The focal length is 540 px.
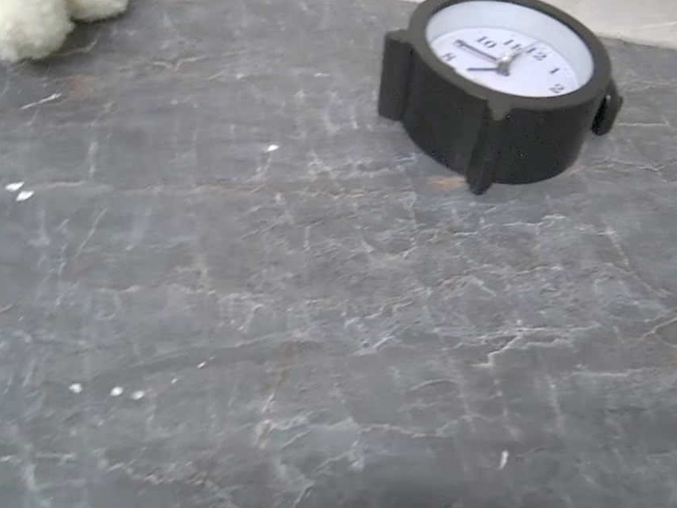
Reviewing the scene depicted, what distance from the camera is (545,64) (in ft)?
0.893

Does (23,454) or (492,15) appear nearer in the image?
(23,454)

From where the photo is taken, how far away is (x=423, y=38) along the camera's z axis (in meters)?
0.263

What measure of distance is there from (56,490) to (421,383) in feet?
0.398

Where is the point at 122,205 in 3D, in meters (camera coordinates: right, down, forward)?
(-0.090, -0.017, 0.247)

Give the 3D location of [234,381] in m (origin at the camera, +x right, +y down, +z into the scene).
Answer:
(-0.036, 0.043, 0.195)

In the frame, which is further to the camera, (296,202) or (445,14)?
(445,14)

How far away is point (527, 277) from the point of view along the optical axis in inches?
8.99

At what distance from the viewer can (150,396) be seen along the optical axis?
0.628ft

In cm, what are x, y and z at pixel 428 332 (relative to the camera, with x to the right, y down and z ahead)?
(3.7, 3.0, 21.0)

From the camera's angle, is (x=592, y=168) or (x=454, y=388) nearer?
(x=454, y=388)

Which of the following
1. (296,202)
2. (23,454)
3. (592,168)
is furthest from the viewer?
(592,168)

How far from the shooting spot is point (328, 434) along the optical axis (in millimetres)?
183

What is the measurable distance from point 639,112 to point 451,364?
21.1 cm

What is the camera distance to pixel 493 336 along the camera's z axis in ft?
0.686

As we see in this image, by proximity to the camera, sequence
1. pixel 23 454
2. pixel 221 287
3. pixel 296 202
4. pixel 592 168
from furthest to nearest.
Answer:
pixel 592 168, pixel 296 202, pixel 221 287, pixel 23 454

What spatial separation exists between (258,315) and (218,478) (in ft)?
0.198

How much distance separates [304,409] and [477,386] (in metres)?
0.065

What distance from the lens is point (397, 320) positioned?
21.3 cm

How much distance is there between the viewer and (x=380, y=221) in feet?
0.806

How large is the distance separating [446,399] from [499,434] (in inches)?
0.89

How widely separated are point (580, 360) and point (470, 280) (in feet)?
0.180

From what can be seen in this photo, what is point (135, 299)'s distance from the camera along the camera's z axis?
0.709 feet
